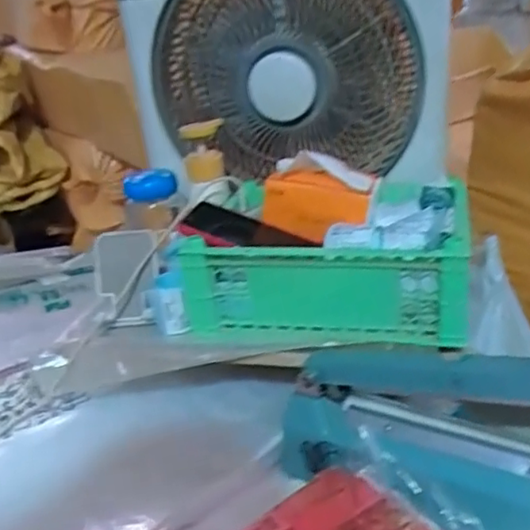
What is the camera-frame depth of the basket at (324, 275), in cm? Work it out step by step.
Edges: (177, 259), (470, 259)
Actual size across the view ≈ 32.7 cm
Apparent size = 470 - 177 = 293 px
Focal length ≈ 600 px
Distance = focal length × actual size / apparent size = 600 × 32.7 / 293 = 67.0 cm
